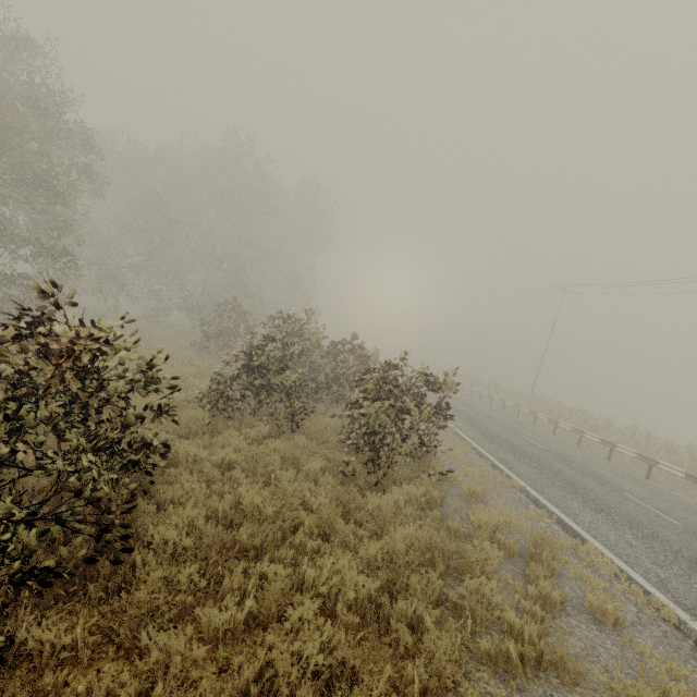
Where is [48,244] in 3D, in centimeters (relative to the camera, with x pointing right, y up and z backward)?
(-1148, 398, -1334)

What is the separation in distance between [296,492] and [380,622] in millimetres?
2188

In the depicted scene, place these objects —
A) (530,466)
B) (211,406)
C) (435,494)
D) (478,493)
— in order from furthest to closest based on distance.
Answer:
(530,466) > (211,406) > (478,493) > (435,494)

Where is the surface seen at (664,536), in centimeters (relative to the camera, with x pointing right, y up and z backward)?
(720, -427, -793)

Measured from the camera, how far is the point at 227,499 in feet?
17.7

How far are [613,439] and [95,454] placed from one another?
77.5ft

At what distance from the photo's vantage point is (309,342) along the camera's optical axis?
1314cm

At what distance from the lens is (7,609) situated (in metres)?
2.86

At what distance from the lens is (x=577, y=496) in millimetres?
9523

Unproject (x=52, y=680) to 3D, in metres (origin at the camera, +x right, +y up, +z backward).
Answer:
(-2.28, -2.56, -2.69)

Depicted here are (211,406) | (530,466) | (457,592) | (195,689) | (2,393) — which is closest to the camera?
(195,689)

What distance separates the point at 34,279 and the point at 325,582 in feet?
59.6

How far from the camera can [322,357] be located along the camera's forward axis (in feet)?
42.1

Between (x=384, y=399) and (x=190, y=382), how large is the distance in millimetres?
7758

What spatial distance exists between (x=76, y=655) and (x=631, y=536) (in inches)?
385

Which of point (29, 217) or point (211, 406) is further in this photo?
point (29, 217)

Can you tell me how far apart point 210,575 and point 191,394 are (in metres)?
7.88

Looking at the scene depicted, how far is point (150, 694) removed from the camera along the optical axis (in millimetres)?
2957

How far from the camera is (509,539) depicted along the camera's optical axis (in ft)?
20.0

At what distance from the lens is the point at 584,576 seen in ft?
19.3

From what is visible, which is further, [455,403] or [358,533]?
[455,403]

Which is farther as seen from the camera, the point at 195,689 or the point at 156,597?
the point at 156,597

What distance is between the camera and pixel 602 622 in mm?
4906
